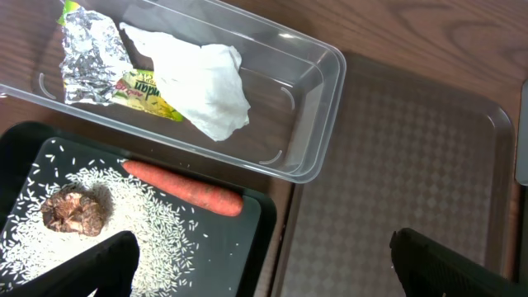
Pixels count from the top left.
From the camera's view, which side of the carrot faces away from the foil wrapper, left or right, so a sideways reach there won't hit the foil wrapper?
right
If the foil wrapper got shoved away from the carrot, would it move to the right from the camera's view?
no
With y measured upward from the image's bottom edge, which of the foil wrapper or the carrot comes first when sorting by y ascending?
the carrot
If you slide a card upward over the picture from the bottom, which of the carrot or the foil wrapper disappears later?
the foil wrapper
